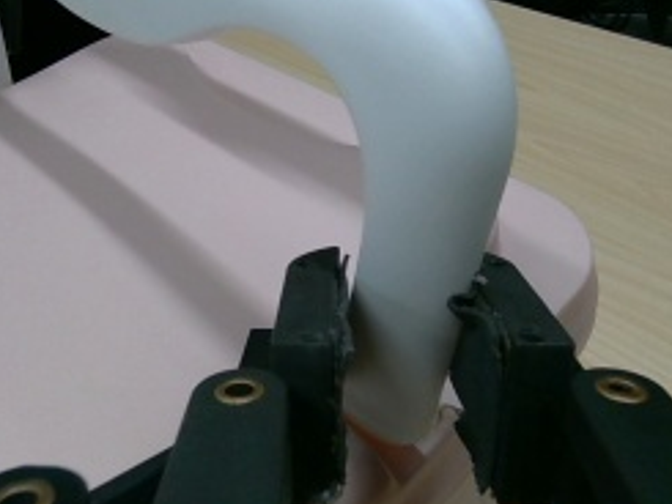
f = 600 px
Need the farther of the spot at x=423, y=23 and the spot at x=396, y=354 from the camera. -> The spot at x=396, y=354
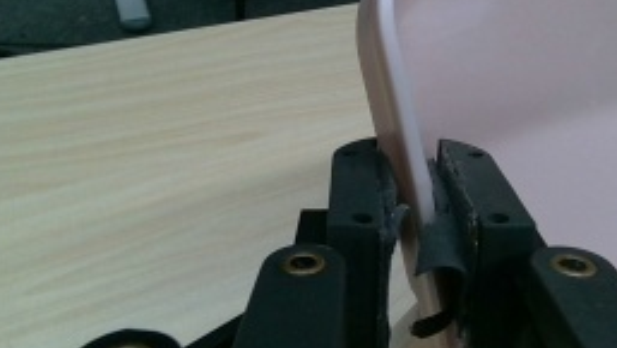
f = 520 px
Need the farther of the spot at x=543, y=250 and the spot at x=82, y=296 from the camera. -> The spot at x=82, y=296
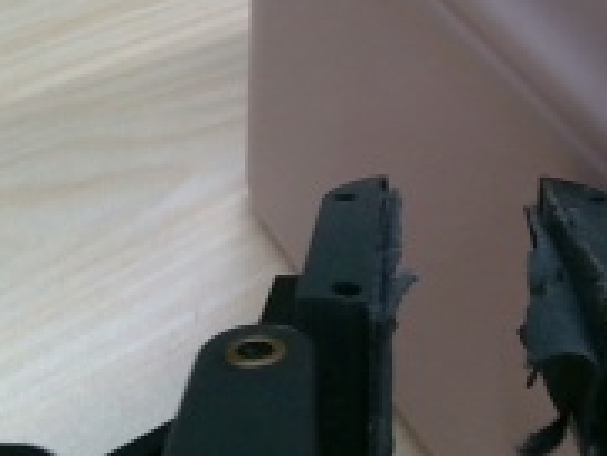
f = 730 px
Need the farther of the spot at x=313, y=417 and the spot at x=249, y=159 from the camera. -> The spot at x=249, y=159
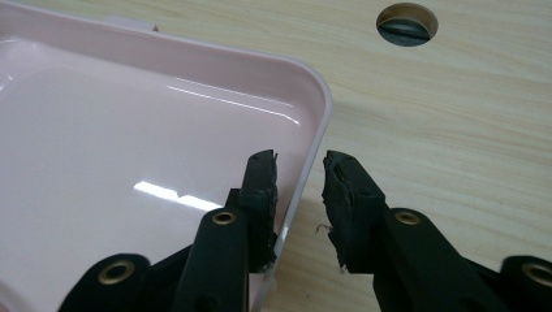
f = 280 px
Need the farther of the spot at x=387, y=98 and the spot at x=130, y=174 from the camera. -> The spot at x=387, y=98
